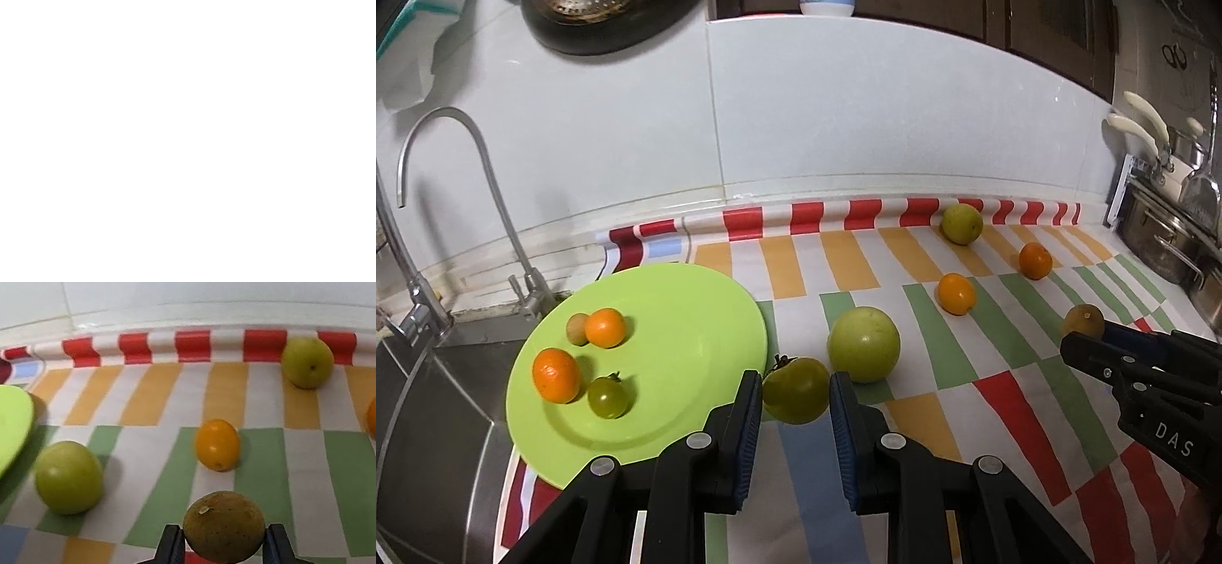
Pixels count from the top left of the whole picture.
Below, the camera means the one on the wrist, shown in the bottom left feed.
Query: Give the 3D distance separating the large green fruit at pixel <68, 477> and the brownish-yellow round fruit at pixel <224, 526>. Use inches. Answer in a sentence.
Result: The distance is about 5.3 inches.
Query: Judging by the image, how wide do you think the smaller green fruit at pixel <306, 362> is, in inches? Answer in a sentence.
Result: My estimate is 1.9 inches.
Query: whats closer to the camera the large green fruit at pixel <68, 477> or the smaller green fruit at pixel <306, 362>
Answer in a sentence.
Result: It looks like the large green fruit is nearer.
